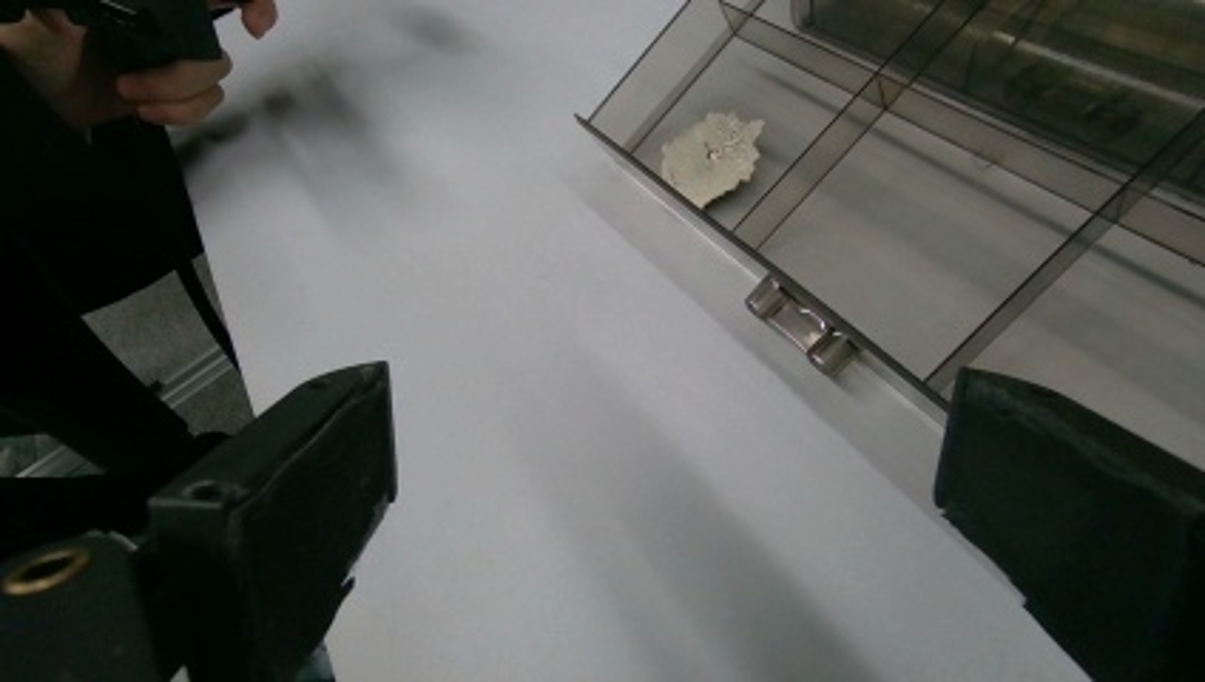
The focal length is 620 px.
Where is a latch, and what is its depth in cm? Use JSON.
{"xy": [800, 325], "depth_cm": 18.0}
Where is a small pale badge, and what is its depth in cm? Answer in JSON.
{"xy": [709, 163], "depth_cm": 23.0}
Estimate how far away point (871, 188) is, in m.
0.20
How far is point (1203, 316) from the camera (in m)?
0.15
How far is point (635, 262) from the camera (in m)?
0.22
